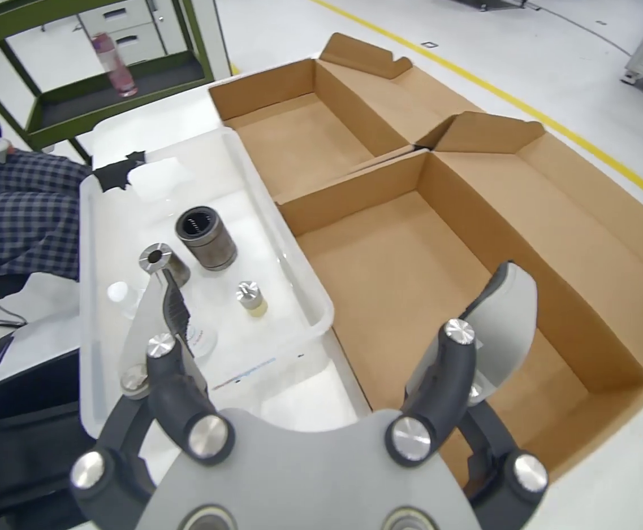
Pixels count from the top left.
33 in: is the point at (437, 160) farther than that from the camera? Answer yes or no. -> no
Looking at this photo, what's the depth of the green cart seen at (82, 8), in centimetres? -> Depth: 63.3 cm.
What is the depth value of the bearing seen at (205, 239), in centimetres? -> 30.1 cm.
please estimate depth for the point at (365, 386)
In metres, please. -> I'd say 0.276 m.
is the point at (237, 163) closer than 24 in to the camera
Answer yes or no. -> yes
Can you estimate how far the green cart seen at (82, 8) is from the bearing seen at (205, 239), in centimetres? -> Looks like 91.6 cm.
